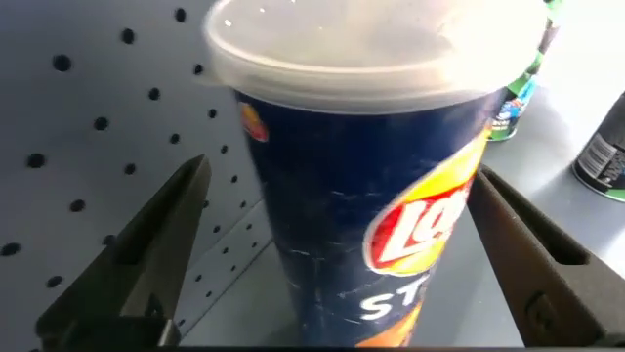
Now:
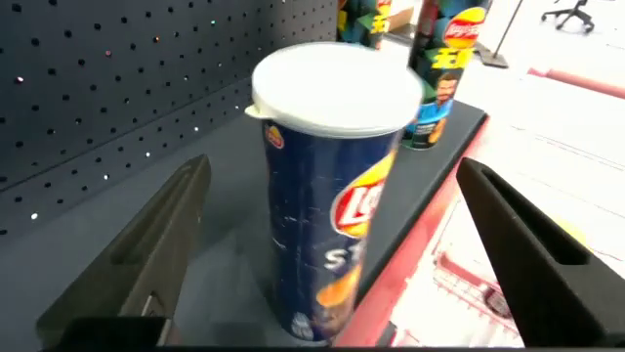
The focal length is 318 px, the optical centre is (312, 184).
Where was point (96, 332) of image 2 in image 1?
on the gripper
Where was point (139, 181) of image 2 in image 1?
[230, 322]
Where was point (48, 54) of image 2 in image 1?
[58, 172]
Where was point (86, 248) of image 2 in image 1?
out of view
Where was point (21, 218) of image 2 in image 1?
out of view
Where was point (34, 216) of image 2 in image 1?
out of view
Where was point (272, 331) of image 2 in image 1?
out of view
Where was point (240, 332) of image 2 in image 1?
out of view
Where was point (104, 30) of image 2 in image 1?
[161, 95]
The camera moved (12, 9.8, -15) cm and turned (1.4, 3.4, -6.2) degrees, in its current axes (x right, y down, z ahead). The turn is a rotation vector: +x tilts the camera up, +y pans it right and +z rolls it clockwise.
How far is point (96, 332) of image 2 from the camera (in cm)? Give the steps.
In image 1: it moves with the camera, so can't triangulate
Depth ≈ 6.1 cm
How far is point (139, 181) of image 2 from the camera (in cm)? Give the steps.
In image 1: (230, 322)
Lens distortion: small
Corrected for the turn = (230, 322) rotated by (-1.4, -3.4, 6.2) degrees = (193, 323)
Parallax in y = 323 - 181 = 142 px
Pixels from centre = 323 - 184 = 139 px
Depth = (focal length · move down - pixels from centre · move ahead) / parallax = (318 · 9.8 - 139 · (-15)) / 142 = (3116.4 - (-2085)) / 142 = 5201.4 / 142 = 36.6 cm
